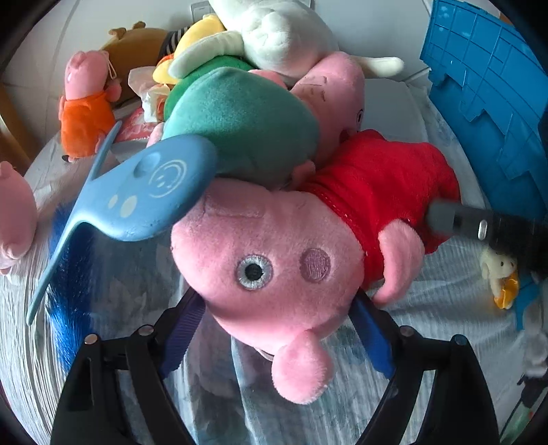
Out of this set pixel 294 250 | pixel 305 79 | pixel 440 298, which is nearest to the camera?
pixel 294 250

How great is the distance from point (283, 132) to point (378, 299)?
9.3 centimetres

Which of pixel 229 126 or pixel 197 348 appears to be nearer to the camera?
pixel 229 126

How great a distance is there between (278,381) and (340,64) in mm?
202

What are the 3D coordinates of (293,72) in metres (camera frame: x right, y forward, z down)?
(0.017, 0.136, -0.130)

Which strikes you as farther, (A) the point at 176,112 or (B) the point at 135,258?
(B) the point at 135,258

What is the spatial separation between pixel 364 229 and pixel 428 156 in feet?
0.231

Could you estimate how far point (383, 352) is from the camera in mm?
63

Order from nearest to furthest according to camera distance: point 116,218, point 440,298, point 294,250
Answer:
point 116,218 < point 294,250 < point 440,298

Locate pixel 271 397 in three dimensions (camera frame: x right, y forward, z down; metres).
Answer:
(-0.001, 0.117, 0.120)

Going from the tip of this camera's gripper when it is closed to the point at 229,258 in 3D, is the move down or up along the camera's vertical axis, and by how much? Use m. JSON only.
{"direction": "up", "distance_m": 0.024}

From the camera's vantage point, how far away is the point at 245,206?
0.277 ft

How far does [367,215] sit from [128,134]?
240 millimetres

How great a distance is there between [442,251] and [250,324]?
0.677 feet

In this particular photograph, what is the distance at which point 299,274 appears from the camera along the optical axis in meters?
0.086

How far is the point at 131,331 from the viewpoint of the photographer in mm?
133

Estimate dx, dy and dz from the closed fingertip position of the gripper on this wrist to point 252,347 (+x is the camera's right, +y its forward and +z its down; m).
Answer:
(-0.015, 0.004, 0.049)

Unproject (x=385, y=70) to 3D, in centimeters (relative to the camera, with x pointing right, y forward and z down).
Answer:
(10.2, 12.8, -14.6)

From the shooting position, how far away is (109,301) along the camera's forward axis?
0.142 meters

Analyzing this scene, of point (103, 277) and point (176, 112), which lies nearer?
point (176, 112)

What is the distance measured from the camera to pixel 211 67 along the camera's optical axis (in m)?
0.141

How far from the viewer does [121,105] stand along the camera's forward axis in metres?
0.268

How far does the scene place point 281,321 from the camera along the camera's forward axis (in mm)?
86

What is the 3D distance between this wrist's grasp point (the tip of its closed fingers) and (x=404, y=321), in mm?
119

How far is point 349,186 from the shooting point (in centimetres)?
9.9

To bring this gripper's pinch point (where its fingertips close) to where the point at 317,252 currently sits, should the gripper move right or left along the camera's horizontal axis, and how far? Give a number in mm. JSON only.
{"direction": "right", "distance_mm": 19}

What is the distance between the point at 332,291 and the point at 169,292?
0.129m
